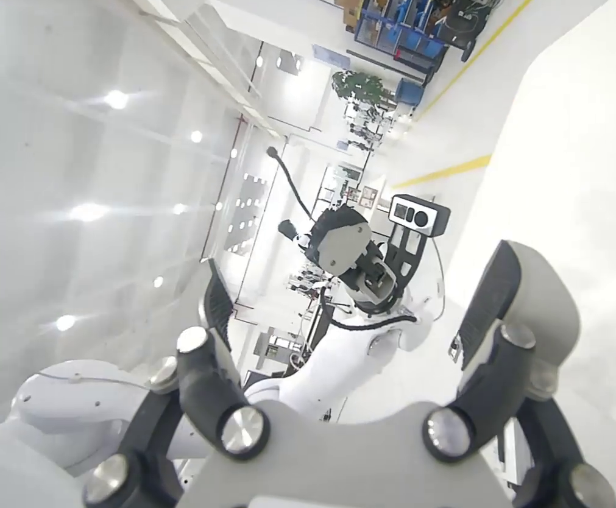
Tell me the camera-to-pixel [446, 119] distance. 9.8 feet
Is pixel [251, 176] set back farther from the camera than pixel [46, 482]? yes
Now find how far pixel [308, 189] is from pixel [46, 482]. 23.4 feet
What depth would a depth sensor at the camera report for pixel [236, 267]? 25.8 feet
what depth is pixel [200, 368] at 0.3 feet
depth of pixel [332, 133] 22.2 feet
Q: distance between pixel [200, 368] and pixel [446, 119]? 12.4 feet
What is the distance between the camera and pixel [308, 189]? 23.5 feet
